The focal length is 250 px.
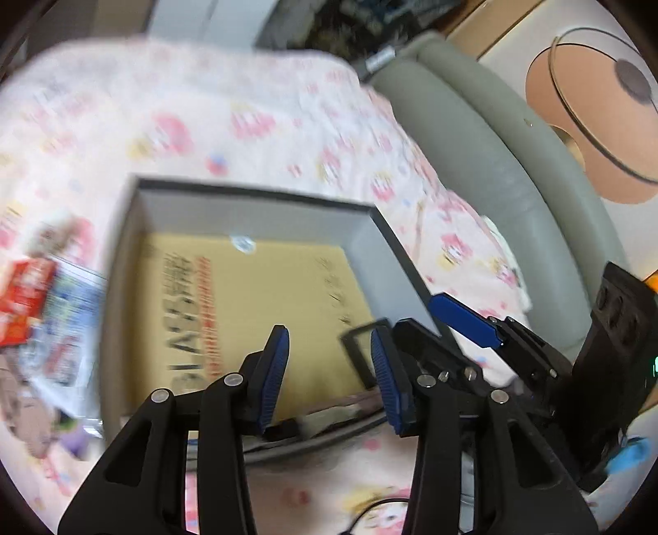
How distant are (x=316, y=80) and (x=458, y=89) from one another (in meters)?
0.676

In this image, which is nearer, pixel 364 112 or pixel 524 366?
pixel 524 366

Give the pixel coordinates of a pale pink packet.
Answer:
(330, 417)

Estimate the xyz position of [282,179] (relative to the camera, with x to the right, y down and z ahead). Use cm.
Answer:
(-8.1, -16.6, 44.2)

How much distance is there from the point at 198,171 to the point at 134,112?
1.123 ft

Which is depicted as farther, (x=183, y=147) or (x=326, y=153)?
(x=326, y=153)

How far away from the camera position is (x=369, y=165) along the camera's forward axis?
62.0cm

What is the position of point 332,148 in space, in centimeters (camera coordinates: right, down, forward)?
(1.4, -28.1, 54.2)

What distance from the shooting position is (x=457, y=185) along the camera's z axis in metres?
0.924

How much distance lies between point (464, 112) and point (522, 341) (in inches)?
45.63

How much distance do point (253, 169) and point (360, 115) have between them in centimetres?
61.0

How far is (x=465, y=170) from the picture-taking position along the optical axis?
0.895 meters

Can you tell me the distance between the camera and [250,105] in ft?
1.435

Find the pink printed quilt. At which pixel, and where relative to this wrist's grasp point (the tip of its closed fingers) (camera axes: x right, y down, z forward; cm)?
(247, 124), offset (-15.5, -32.3, 29.4)

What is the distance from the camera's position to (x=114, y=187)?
30.9 cm

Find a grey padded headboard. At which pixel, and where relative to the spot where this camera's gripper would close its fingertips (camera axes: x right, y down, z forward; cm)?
[514,185], offset (74.8, -37.1, 63.5)

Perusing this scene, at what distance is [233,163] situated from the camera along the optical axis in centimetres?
39.9

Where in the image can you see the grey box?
(255, 214)

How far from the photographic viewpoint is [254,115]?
1.431ft

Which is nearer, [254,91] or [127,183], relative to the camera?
[127,183]

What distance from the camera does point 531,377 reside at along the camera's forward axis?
0.455ft

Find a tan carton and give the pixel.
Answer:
(247,321)
